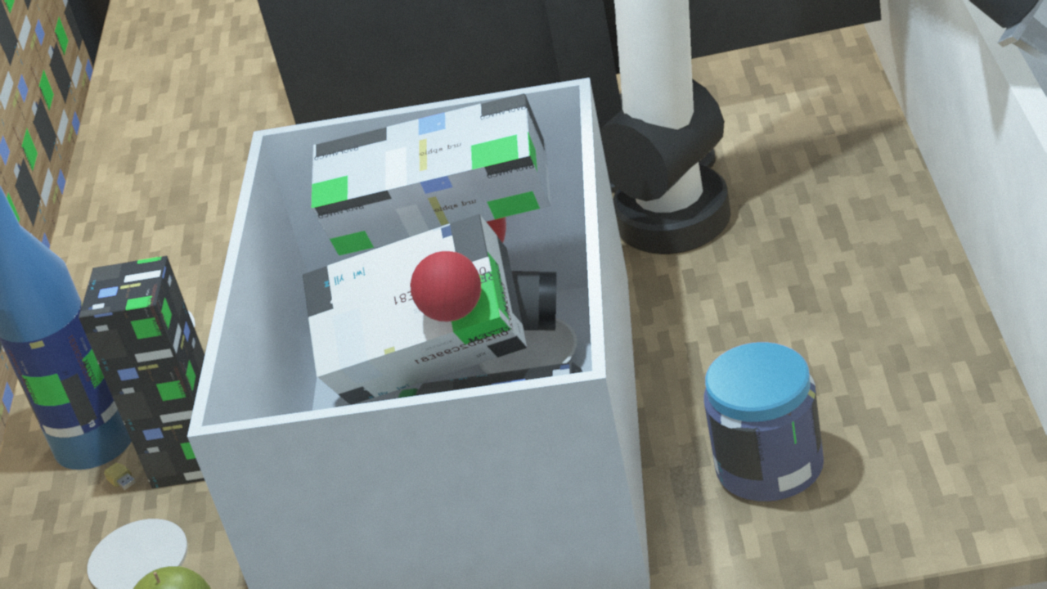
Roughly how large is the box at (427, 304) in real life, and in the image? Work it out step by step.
Physical size ≈ 17.5 cm
Endpoints: (312, 342), (512, 277)
Apparent size = √((512 - 312)² + (342 - 277)²) = 210 px
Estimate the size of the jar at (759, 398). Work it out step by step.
Physical size ≈ 12.4 cm
Endpoints: (753, 342), (772, 500)
Apparent size = √((772 - 753)² + (500 - 342)²) = 159 px
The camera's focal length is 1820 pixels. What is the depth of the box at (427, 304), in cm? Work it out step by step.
Depth = focal length · physical size / apparent size = 1820 · 17.5 / 210 = 151.7 cm
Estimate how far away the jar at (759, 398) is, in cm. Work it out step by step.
Depth = focal length · physical size / apparent size = 1820 · 12.4 / 159 = 141.9 cm
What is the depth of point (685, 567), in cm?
140.6
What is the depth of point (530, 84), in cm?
183.0
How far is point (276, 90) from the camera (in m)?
2.110
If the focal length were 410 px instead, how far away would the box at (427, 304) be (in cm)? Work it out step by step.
Depth = focal length · physical size / apparent size = 410 · 17.5 / 210 = 34.2 cm
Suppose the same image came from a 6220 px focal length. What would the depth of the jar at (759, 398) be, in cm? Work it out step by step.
Depth = focal length · physical size / apparent size = 6220 · 12.4 / 159 = 485.1 cm
